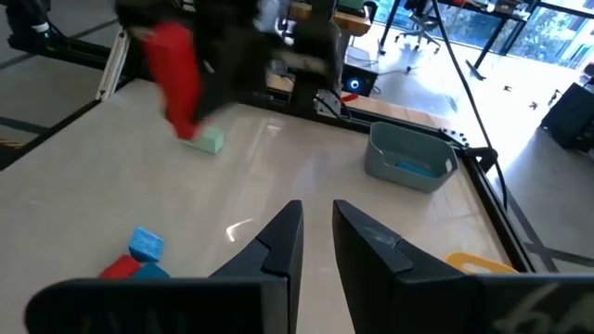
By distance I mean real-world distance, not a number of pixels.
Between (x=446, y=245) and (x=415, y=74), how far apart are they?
133.18 inches

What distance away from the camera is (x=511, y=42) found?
3736mm

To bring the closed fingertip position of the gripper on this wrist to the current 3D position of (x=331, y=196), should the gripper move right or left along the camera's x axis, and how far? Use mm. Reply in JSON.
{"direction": "right", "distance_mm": 48}

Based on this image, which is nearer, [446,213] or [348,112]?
[446,213]

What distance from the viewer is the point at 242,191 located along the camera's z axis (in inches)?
17.62

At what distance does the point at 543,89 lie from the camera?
11.377 feet

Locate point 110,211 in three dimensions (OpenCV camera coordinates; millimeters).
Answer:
(-233, 59, 379)

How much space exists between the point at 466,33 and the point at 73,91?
13.602 feet

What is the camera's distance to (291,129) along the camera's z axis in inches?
23.74

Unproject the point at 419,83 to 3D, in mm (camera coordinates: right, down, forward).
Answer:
(1347, -875, 3226)

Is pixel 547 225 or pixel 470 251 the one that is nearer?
pixel 470 251

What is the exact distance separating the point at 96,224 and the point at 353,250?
381 mm

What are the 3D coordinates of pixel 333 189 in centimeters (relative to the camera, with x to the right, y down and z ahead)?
(6.3, 4.1, 48.8)

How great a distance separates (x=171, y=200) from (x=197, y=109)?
0.245 m

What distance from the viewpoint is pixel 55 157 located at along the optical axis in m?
0.429

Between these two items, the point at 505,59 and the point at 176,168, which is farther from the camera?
the point at 505,59

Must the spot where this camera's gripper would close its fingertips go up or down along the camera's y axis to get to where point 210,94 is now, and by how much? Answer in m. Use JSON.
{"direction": "up", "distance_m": 0.067}

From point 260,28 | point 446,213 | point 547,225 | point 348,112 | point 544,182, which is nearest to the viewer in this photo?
point 260,28

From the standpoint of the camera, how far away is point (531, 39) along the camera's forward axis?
3718 millimetres

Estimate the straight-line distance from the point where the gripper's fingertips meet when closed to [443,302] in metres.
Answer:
0.067

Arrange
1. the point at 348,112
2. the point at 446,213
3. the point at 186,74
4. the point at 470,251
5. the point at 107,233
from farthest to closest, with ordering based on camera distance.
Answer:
the point at 348,112
the point at 446,213
the point at 470,251
the point at 107,233
the point at 186,74

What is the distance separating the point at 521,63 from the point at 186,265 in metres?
4.983

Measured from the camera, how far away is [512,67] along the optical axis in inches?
150.97

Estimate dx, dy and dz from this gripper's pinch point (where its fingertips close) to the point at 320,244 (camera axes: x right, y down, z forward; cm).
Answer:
(2.4, 8.8, 29.2)

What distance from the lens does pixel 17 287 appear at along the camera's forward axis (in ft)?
0.961

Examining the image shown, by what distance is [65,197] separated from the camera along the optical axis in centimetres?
38.1

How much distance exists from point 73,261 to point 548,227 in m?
2.353
